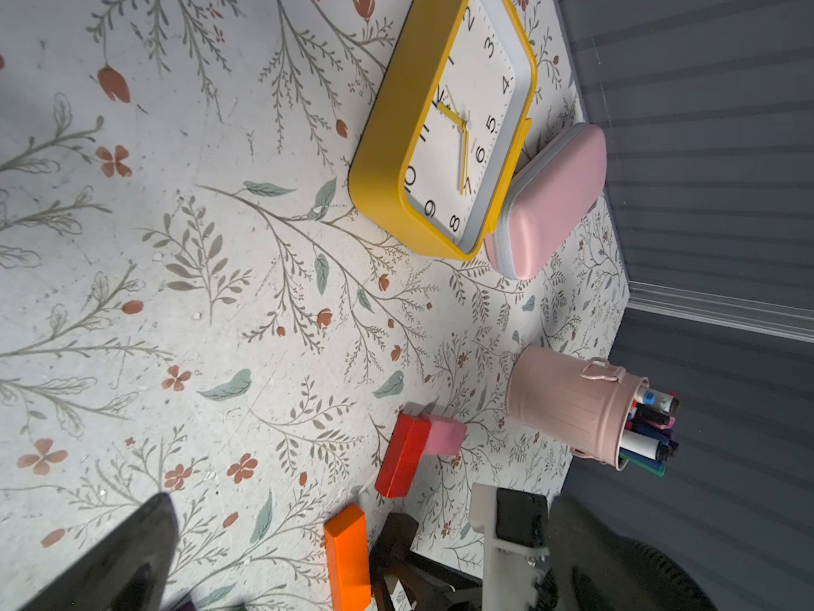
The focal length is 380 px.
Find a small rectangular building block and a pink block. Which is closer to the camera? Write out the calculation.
Small rectangular building block: pixel (407, 444), depth ≈ 29.4 cm
Pink block: pixel (448, 430), depth ≈ 32.9 cm
Comparison: 29.4 < 32.9
Answer: small rectangular building block
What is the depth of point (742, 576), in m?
0.53
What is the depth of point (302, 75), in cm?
19.2
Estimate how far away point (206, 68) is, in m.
0.16
